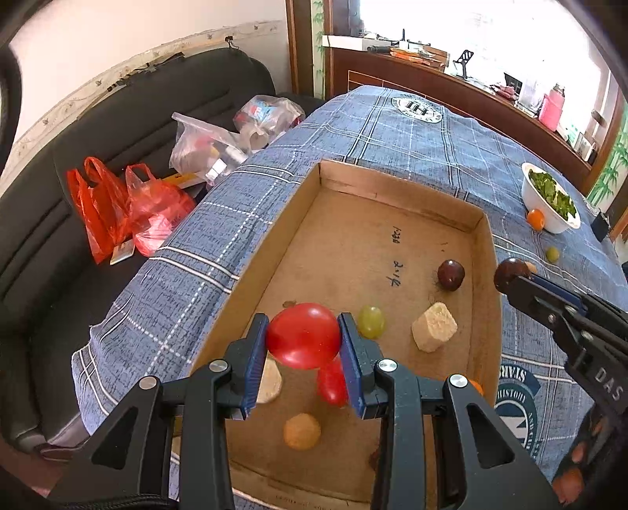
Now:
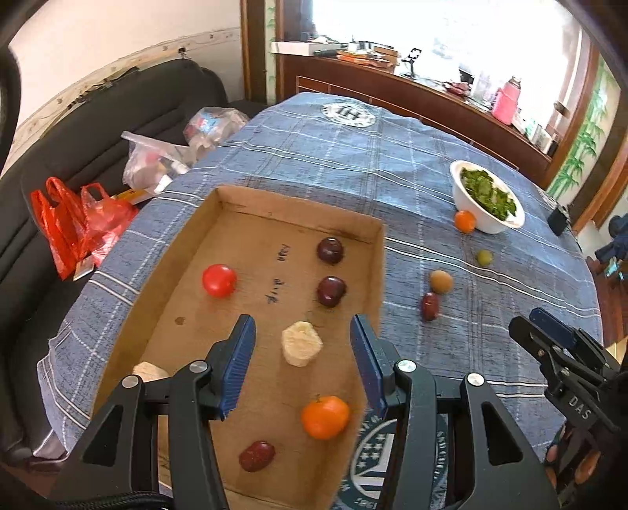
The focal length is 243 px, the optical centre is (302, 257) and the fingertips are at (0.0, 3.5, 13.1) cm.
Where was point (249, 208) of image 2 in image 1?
[352, 187]
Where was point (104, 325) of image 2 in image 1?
[181, 310]
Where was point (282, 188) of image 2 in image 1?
[382, 171]
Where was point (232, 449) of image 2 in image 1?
[357, 447]
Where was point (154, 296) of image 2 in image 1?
[258, 274]
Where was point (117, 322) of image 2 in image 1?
[201, 307]
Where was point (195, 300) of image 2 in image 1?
[305, 281]
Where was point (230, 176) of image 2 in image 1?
[323, 155]
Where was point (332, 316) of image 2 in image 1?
[451, 300]
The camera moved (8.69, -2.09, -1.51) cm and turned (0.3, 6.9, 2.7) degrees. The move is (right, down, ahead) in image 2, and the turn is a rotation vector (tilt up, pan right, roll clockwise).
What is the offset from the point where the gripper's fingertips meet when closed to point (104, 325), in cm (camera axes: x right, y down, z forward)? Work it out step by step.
Same point in image 1: (181, 310)
Lens distortion: too large to triangulate
Depth by eye ≈ 18.7 cm
Right of the camera ≈ -21.0 cm
Down from the camera ≈ 7.2 cm
Offset = (right, down, depth) − fingertips = (-21.0, 7.2, 18.7) − (0.0, 3.5, 13.1) = (-21.0, 3.7, 5.6) cm
Between the fingers? no
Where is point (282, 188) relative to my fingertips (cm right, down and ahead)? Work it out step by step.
Same point in image 1: (382, 171)
Lens distortion: too large to triangulate
Depth by eye ≈ 30.5 cm
Right of the camera ≈ -2.5 cm
Down from the camera ≈ -8.9 cm
Offset = (right, down, depth) − fingertips = (-2.5, -8.9, 30.5) − (0.0, 3.5, 13.1) = (-2.5, -12.4, 17.4) cm
Between the fingers? no
